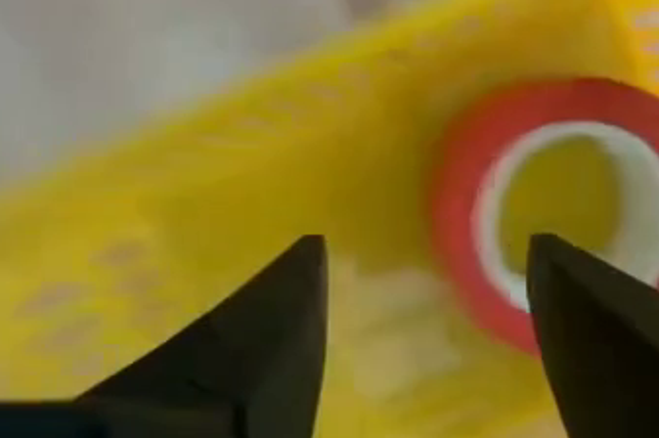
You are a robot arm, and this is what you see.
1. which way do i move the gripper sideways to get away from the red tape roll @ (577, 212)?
left
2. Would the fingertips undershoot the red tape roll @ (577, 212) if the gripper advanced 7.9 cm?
no
